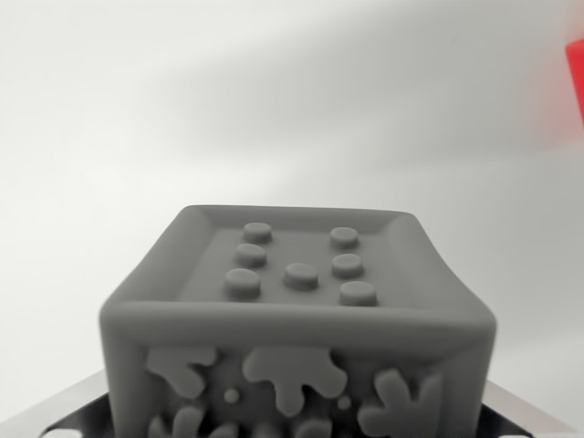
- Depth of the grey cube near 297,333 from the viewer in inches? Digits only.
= 2.7
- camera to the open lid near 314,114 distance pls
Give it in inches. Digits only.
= not in the image
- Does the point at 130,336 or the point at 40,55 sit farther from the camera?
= point at 40,55
